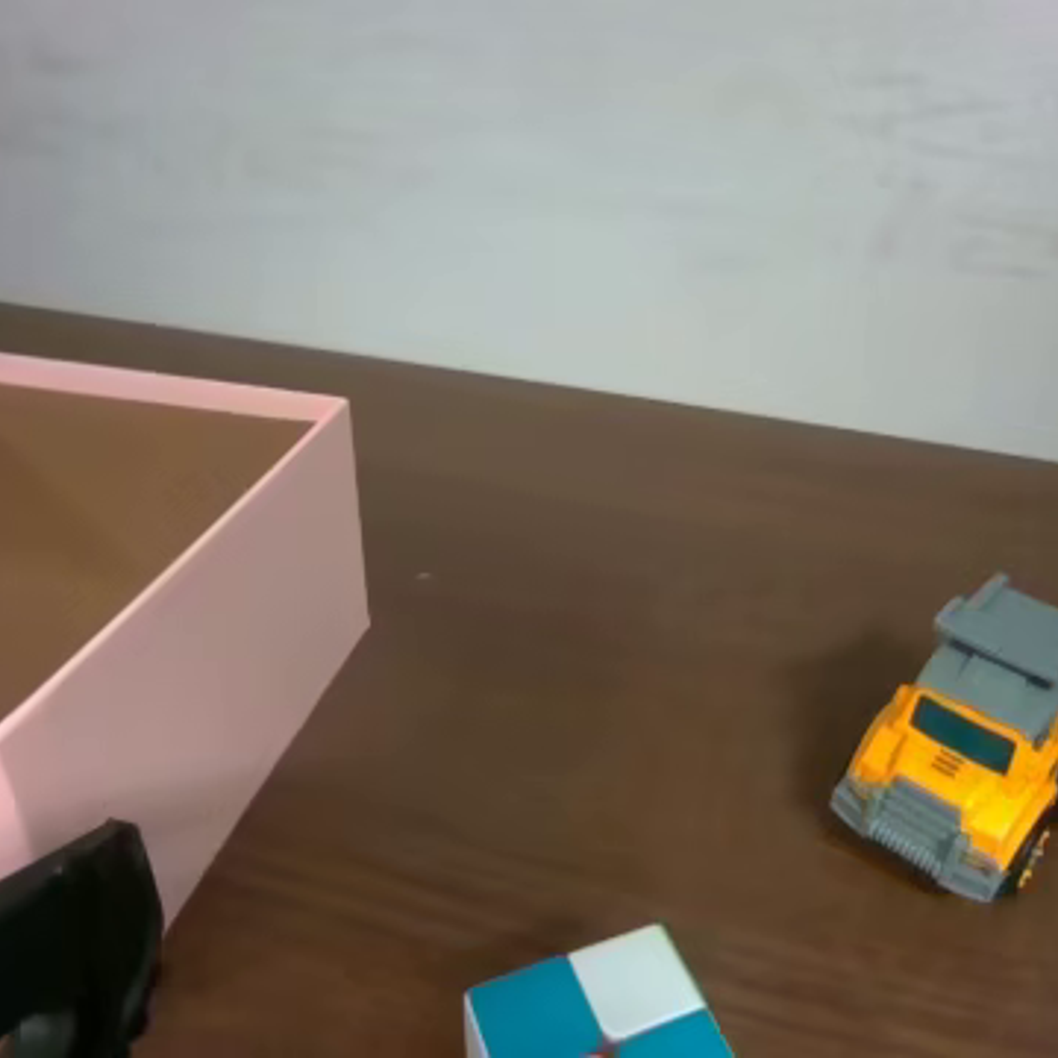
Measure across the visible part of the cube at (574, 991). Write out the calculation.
Actual span ≈ 5.1 cm
Edges: (471, 991), (697, 991)
Span in pixels = 697 - 471 = 226 px
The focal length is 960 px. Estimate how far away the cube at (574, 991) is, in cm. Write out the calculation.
Depth = focal length × actual span / span in pixels = 960 × 5.1 / 226 = 21.7 cm
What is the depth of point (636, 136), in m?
0.56
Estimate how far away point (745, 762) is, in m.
0.35
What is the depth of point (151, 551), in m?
0.41
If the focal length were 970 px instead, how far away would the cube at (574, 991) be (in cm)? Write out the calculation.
Depth = focal length × actual span / span in pixels = 970 × 5.1 / 226 = 21.9 cm
